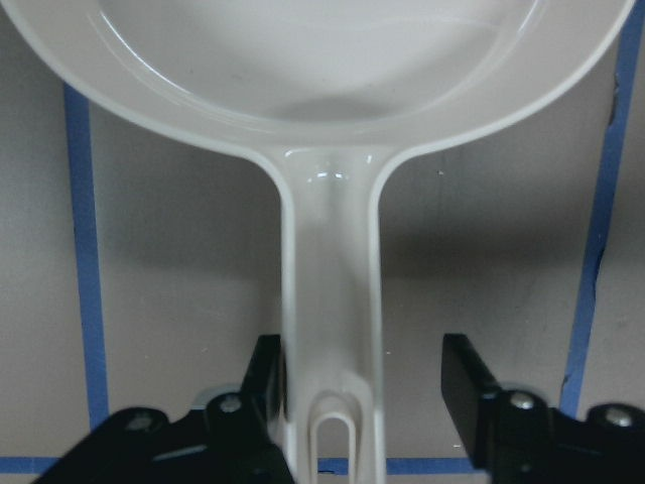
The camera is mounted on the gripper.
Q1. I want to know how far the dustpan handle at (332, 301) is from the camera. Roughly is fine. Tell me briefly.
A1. Looks like 16 cm.

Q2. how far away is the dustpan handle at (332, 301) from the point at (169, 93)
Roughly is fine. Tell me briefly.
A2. Roughly 11 cm.

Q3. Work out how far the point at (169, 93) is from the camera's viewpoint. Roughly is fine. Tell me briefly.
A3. Its depth is about 19 cm.

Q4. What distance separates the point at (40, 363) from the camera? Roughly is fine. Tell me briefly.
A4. The point at (40, 363) sits about 22 cm away.

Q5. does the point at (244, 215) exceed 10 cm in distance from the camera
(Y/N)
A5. Y

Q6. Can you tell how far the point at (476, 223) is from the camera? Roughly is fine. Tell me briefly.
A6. Around 22 cm.

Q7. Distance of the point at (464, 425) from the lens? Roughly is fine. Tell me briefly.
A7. The point at (464, 425) sits about 14 cm away.

